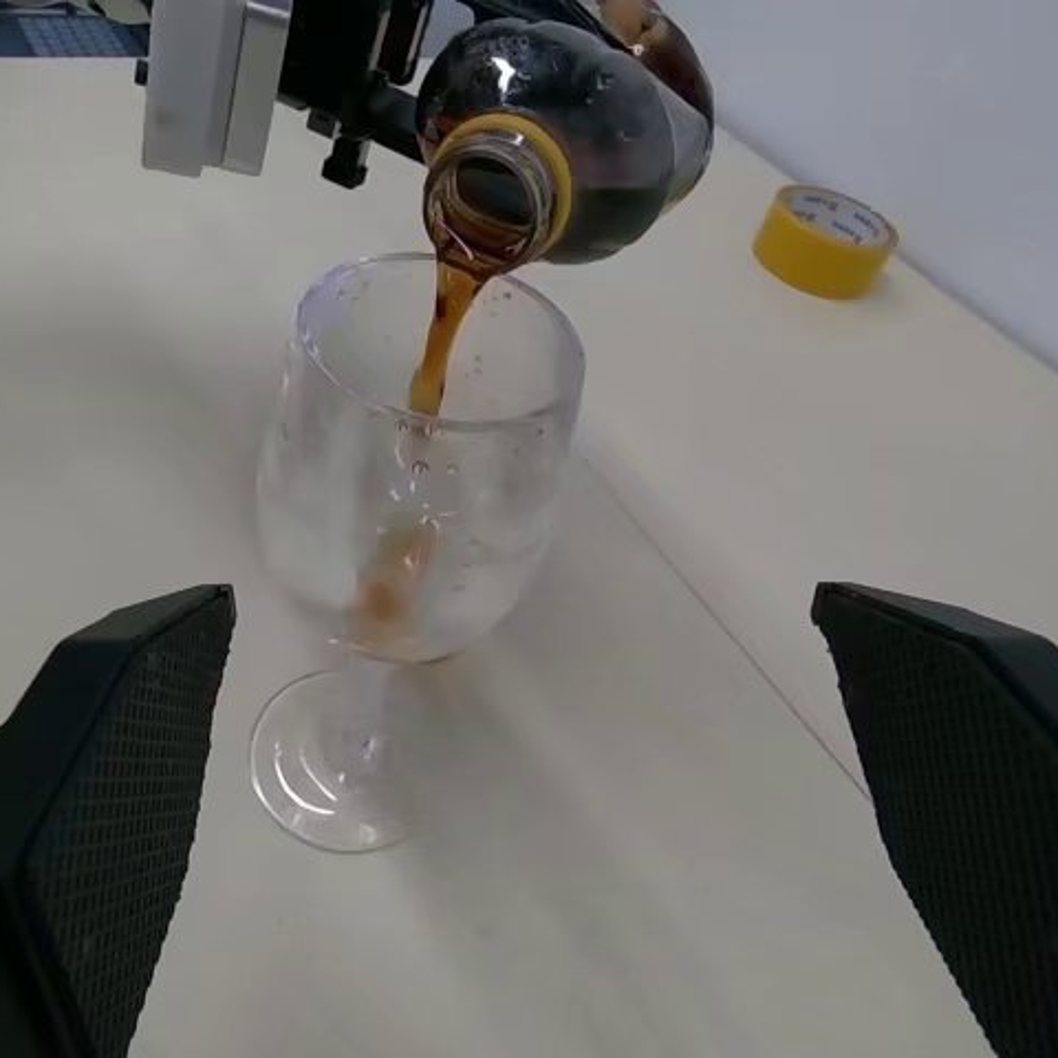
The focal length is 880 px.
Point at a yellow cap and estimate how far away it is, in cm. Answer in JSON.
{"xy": [823, 241], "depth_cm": 56.6}
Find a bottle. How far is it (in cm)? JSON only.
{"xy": [563, 133], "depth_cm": 16.8}
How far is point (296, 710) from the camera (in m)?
0.302
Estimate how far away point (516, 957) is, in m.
0.262
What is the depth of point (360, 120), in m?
0.227
